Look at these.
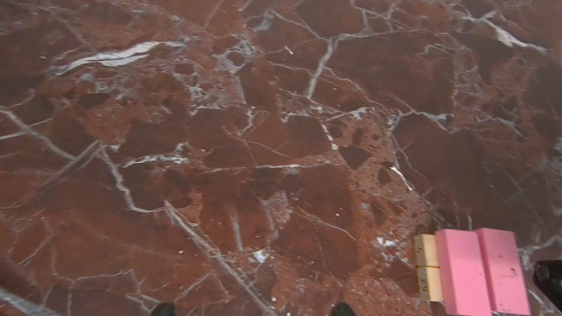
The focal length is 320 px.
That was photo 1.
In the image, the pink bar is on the right.
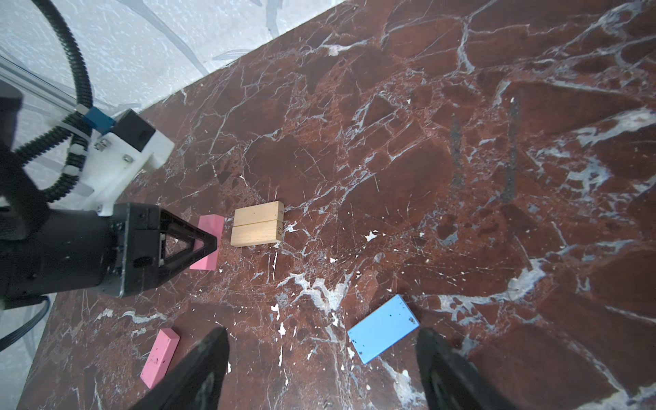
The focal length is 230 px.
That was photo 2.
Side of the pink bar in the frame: left.
